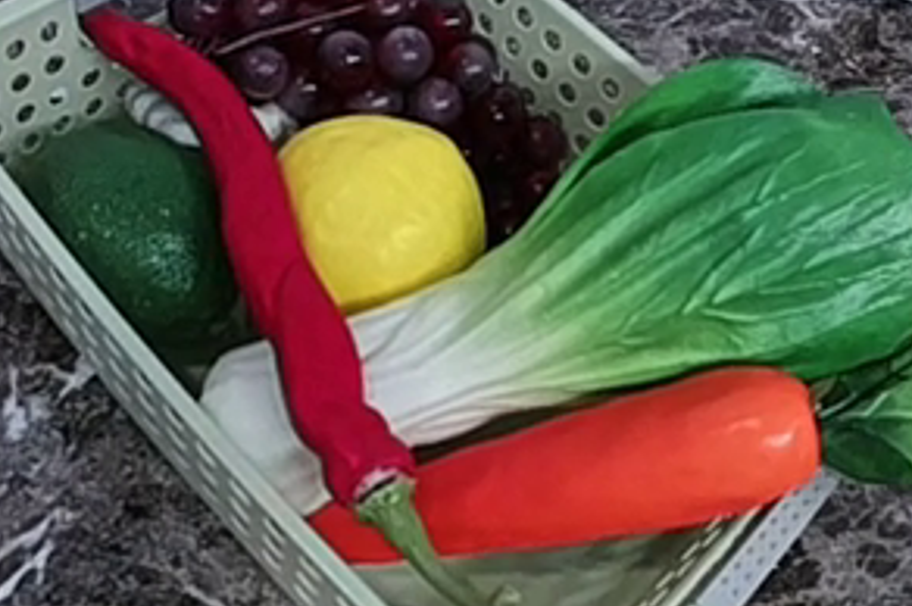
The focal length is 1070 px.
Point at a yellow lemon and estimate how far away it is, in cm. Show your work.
Location: (388, 195)
Endpoints: (354, 117), (418, 287)
Size in pixels = sqrt((418 - 354)**2 + (287 - 117)**2) = 182 px
True size ~ 6.1 cm
Depth = focal length * true size / size in pixels = 1070 * 6.1 / 182 = 35.9 cm
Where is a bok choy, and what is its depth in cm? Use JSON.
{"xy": [754, 217], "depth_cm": 29.7}
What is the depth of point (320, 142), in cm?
34.4
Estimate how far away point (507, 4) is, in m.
0.406
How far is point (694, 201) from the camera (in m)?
0.301
